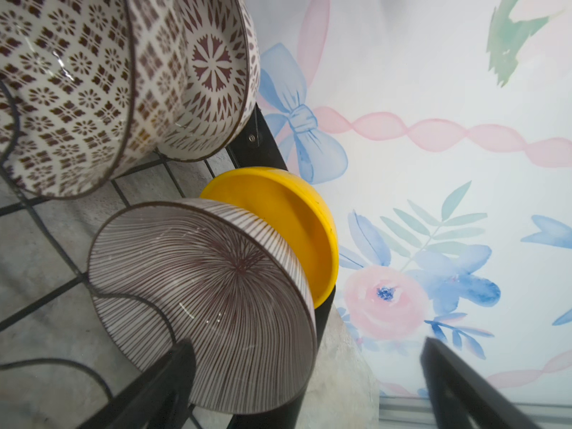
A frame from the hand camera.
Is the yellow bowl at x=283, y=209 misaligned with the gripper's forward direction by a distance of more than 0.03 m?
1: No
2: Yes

1

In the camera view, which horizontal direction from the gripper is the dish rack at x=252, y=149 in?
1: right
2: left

2

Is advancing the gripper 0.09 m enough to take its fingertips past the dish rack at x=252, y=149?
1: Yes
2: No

2

